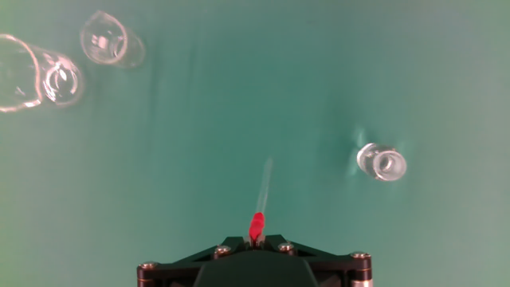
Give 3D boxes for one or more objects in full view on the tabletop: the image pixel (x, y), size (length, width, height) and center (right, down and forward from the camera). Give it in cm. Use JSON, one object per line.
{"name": "clear glass beaker", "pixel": [382, 163], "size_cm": [4.6, 4.1, 7.4], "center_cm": [16.3, 2.2, 47.8]}

